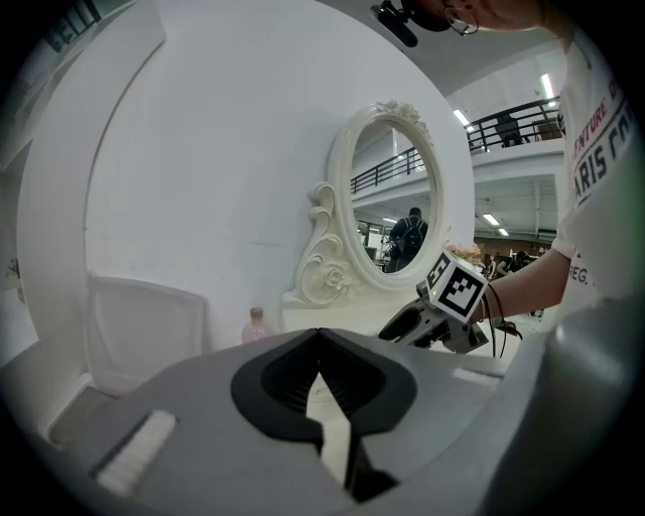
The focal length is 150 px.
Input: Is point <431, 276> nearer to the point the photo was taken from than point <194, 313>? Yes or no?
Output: Yes
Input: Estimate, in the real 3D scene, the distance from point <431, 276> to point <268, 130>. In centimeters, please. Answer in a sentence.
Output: Point <268, 130> lies at a distance from point <431, 276> of about 50.6cm.
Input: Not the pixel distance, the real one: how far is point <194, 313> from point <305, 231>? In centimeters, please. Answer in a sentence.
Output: Point <194, 313> and point <305, 231> are 36.1cm apart.
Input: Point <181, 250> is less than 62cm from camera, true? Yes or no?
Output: Yes
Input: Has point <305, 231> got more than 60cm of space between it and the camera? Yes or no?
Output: No
